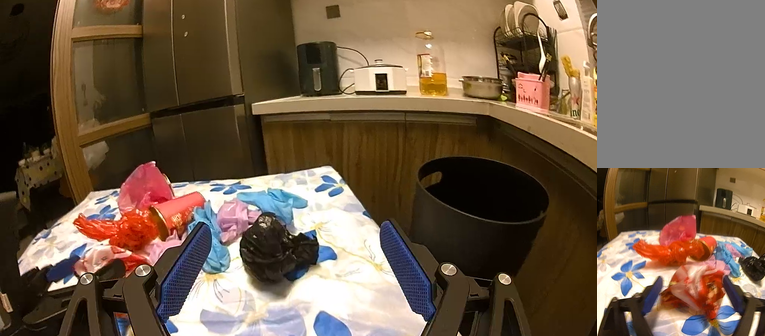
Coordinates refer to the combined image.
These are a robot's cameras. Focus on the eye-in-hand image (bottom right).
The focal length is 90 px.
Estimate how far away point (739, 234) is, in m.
0.785
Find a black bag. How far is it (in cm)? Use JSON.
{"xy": [756, 266], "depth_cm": 17.5}
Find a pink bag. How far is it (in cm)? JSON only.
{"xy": [678, 229], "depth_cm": 25.3}
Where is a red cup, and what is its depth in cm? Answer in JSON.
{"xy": [704, 249], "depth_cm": 20.6}
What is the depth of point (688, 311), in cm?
12.3
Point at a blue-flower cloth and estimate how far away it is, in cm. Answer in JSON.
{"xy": [625, 275], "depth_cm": 15.6}
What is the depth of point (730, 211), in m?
0.717
